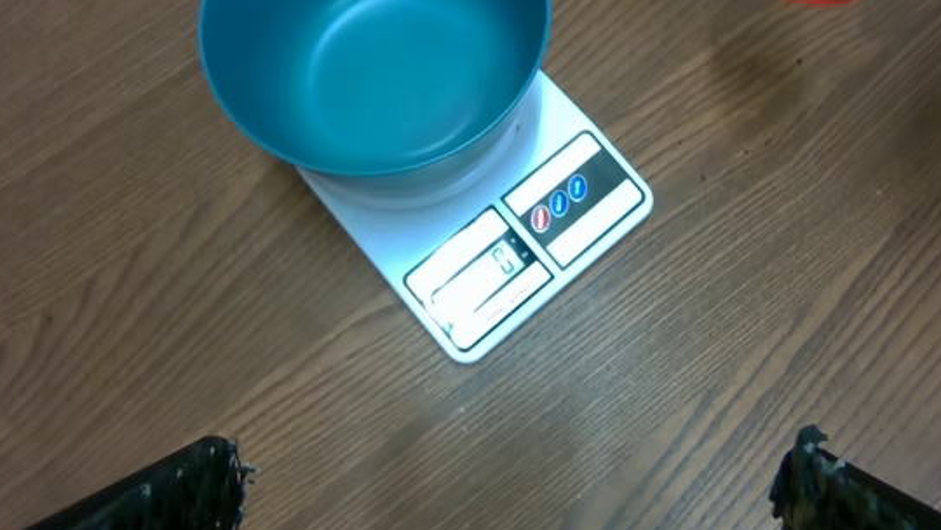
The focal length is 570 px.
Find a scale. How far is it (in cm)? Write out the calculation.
Position in the image: (481, 227)
Edges: (381, 271), (579, 108)
Span in pixels = sqrt((579 - 381)^2 + (271 - 108)^2) = 256 px
Actual span ≈ 15.3 cm
Distance from the camera = focal length * actual span / span in pixels = 570 * 15.3 / 256 = 34.1 cm
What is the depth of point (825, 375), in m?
0.328
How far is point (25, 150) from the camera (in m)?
0.370
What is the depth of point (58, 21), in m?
0.393
